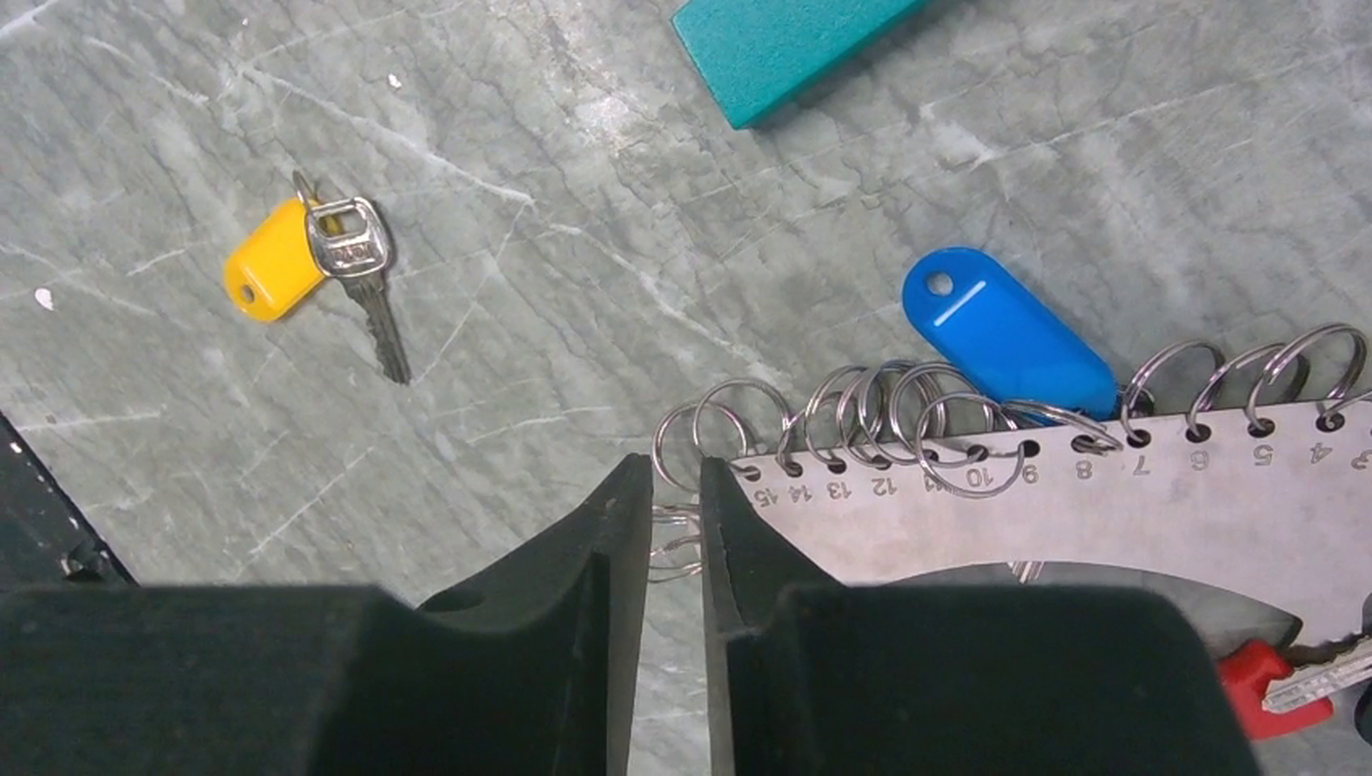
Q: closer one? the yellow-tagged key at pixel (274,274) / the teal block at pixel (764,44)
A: teal block
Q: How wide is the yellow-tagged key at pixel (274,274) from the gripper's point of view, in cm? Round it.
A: 2
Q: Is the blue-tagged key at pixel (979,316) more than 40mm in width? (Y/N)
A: N
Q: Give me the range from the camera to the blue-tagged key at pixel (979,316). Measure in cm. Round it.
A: 14
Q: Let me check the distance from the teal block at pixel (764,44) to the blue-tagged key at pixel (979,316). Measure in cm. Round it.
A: 7
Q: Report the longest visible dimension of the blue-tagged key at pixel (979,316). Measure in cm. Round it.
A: 4
